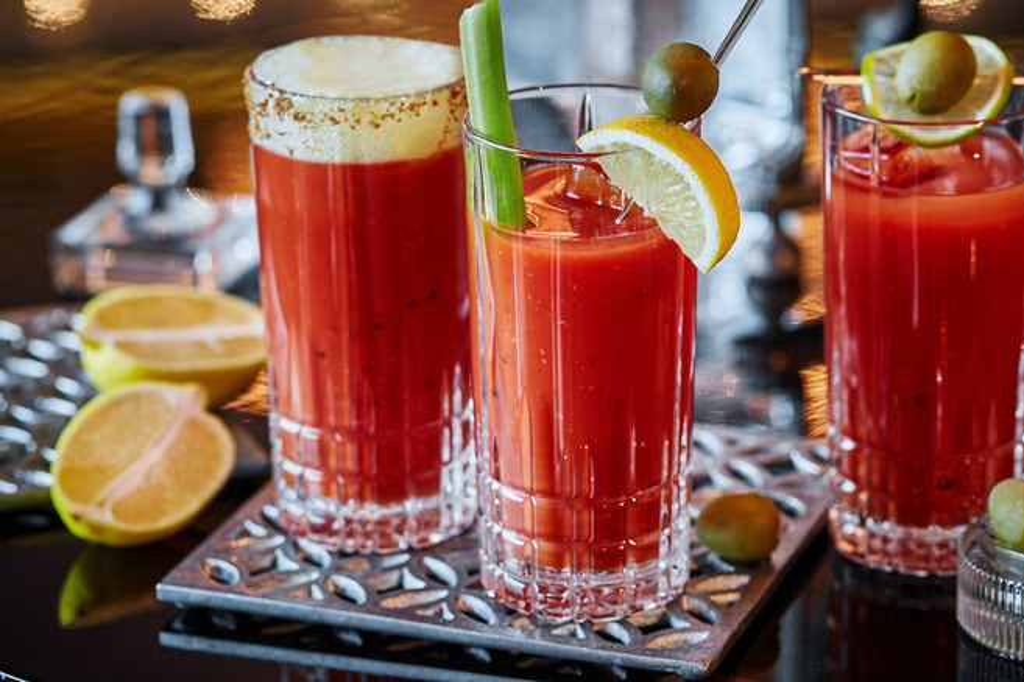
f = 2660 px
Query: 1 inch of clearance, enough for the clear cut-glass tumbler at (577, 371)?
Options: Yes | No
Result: No
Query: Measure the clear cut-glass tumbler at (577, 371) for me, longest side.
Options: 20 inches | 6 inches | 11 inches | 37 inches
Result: 6 inches
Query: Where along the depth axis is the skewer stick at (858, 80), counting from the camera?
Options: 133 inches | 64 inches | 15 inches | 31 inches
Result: 31 inches
